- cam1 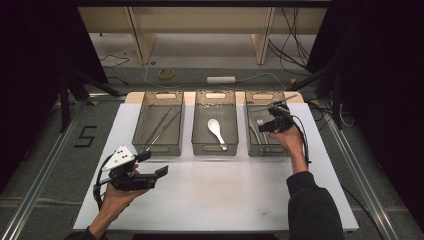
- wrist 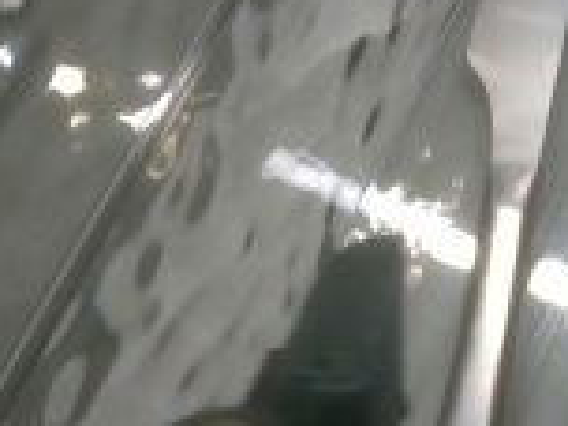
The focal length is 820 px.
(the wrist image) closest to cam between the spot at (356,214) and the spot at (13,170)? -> spot at (13,170)
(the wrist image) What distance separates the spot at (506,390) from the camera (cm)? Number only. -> 15.7
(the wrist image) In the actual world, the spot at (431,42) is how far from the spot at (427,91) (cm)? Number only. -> 1.1
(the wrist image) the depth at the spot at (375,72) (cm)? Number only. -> 15.9
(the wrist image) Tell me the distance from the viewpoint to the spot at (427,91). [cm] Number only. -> 18.1
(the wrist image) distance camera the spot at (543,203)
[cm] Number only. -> 16.6
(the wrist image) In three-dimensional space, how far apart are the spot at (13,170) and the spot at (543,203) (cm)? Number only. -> 10.1
